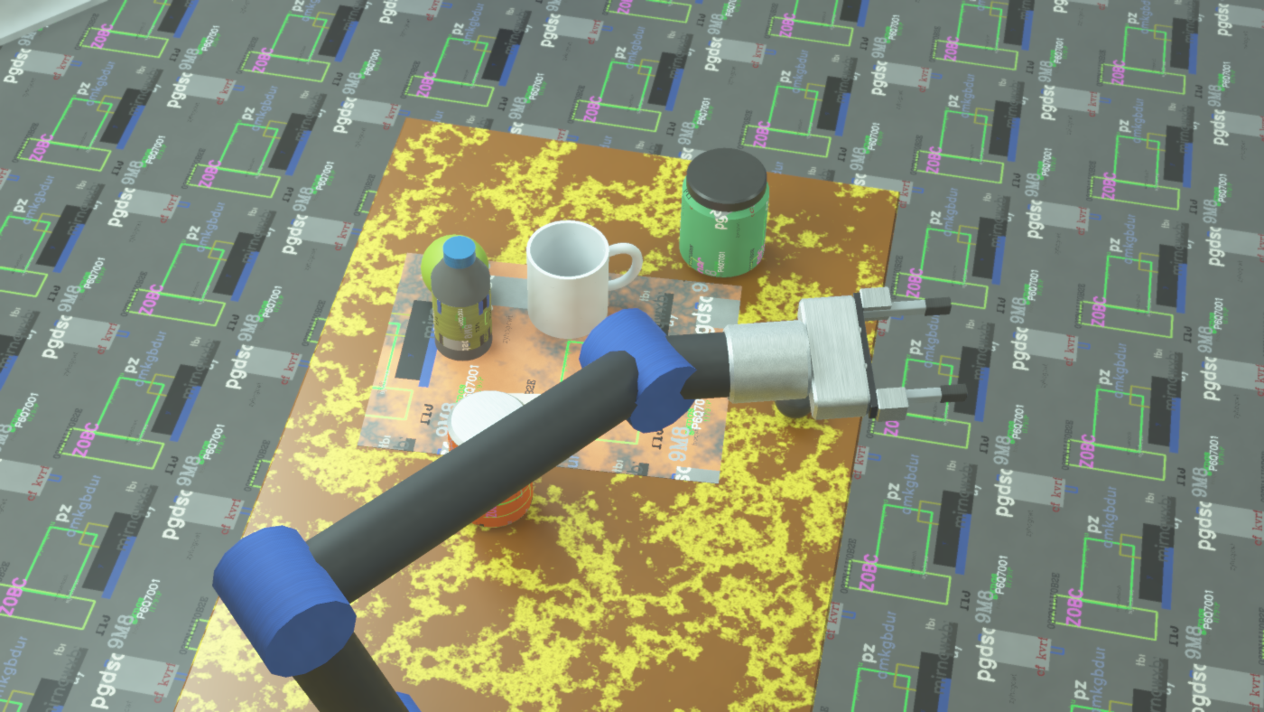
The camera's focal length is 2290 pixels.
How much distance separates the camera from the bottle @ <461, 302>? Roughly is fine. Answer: The camera sees the bottle @ <461, 302> at a depth of 7 feet.
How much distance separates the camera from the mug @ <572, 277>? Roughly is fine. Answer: The camera sees the mug @ <572, 277> at a depth of 7 feet.
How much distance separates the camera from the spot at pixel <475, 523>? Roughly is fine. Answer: The camera sees the spot at pixel <475, 523> at a depth of 7 feet.
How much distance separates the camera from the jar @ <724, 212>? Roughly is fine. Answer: The camera sees the jar @ <724, 212> at a depth of 7 feet.
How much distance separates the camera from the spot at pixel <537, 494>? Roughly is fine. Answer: The camera sees the spot at pixel <537, 494> at a depth of 7 feet.
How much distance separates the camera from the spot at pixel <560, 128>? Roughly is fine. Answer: The camera sees the spot at pixel <560, 128> at a depth of 12 feet.
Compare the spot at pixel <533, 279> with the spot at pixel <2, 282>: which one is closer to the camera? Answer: Weighing the spot at pixel <533, 279> against the spot at pixel <2, 282> for camera distance, the nearer is the spot at pixel <533, 279>.
